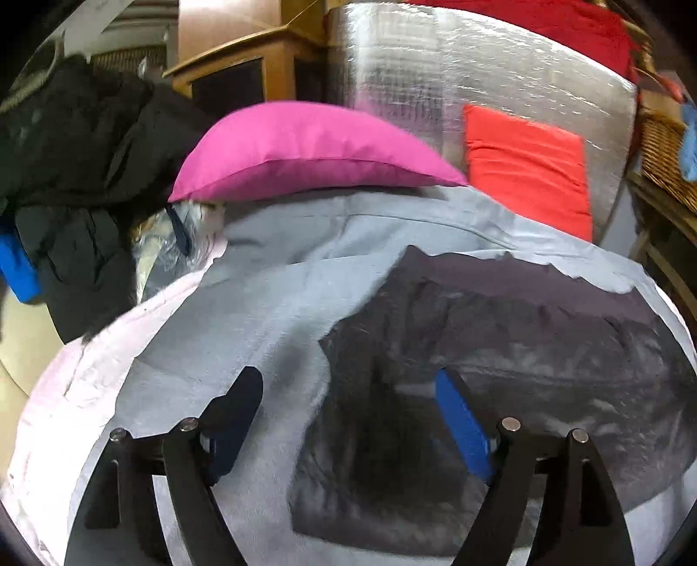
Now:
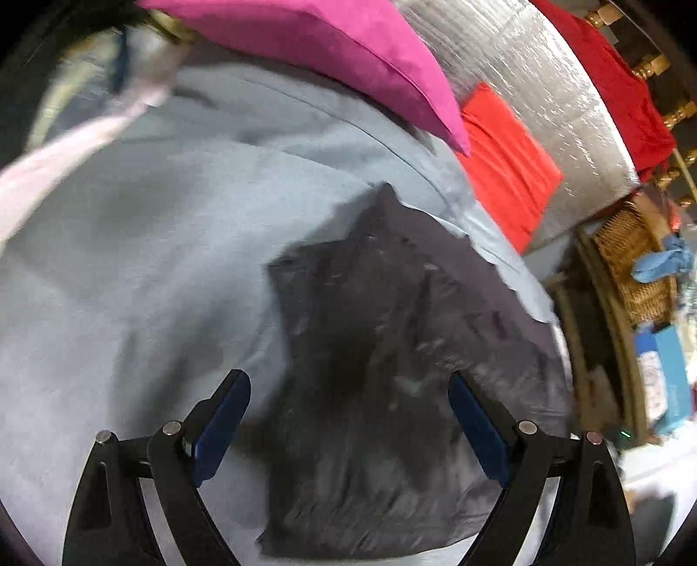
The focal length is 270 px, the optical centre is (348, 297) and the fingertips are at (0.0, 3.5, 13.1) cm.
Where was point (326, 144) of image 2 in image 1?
[350, 239]
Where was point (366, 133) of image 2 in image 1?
[377, 215]
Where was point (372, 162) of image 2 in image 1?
[394, 235]
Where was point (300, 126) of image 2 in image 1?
[325, 234]
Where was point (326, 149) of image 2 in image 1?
[352, 243]
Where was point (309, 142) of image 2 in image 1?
[335, 244]
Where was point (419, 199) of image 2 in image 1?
[446, 244]
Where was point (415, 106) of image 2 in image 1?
[395, 174]
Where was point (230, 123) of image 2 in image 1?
[278, 252]
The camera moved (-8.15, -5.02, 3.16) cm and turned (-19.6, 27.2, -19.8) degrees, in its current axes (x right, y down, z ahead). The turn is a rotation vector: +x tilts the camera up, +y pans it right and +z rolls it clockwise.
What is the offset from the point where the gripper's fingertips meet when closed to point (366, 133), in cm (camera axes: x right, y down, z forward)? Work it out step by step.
Same point in image 1: (377, 215)
Lens distortion: large, but it has little effect on this depth
With the camera's turn undone = (377, 215) rotated by (19.6, -27.2, 19.8) degrees = (291, 86)
Shift in x = 291 - 366 = -75 px
Pixels from centre = 291 - 348 = -57 px
Depth = (focal length · move right - pixels from centre · move ahead) / shift = (270 · (-8.15) - (-57) · 3.16) / (-75) = (-2200.5 - (-180.12)) / (-75) = -2020.38 / (-75) = 26.9 cm
Right of the camera ≈ 2.1 cm
Down from the camera ≈ -19.0 cm
Offset = (right, down, depth) - fingertips = (2.1, -19.0, 26.9) - (0.0, 3.5, 13.1) = (2.1, -22.5, 13.8) cm
Between the fingers? no
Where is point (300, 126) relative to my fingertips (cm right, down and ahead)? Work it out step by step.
Same point in image 1: (325, 234)
Lens distortion: too large to triangulate
Depth by eye ≈ 24.0 cm
Right of the camera ≈ -5.1 cm
Down from the camera ≈ -18.2 cm
Offset = (right, down, depth) - fingertips = (-5.1, -18.2, 24.0) - (0.0, 3.5, 13.1) = (-5.1, -21.7, 10.9) cm
Between the fingers? no
